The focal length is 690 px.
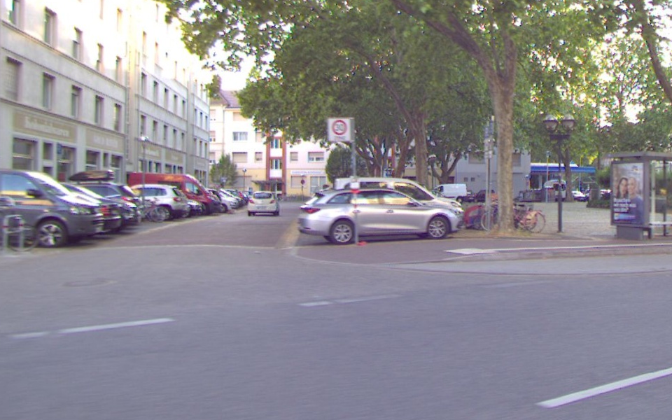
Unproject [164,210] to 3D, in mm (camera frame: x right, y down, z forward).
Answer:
(-7900, -41, 34236)

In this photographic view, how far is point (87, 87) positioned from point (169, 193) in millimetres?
10790

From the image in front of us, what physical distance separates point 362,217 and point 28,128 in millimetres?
20719

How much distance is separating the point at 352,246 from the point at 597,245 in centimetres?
584

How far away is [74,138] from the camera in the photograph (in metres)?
39.1

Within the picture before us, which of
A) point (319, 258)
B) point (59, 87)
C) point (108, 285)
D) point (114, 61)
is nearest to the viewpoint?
point (108, 285)

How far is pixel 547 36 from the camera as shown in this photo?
34.1 m

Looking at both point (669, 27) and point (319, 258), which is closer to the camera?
point (319, 258)

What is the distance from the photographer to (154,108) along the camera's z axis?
57312 mm

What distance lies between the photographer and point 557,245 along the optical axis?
49.8 ft

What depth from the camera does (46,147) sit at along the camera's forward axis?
1403 inches

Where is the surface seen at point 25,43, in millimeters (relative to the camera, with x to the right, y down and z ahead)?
(-13494, -7133, 32553)

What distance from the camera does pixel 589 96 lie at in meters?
73.3

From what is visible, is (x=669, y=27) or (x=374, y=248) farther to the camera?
(x=669, y=27)

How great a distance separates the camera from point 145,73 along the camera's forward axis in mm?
54348

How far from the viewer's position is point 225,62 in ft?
102

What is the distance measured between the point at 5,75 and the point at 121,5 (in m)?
18.0

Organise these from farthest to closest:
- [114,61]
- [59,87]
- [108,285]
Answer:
[114,61], [59,87], [108,285]

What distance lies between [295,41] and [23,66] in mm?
13119

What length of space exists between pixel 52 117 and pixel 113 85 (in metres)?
10.5

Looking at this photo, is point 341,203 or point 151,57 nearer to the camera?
point 341,203

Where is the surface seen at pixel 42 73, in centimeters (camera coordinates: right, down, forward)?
(-1404, -645, 3578)

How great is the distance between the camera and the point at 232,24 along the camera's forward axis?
102ft
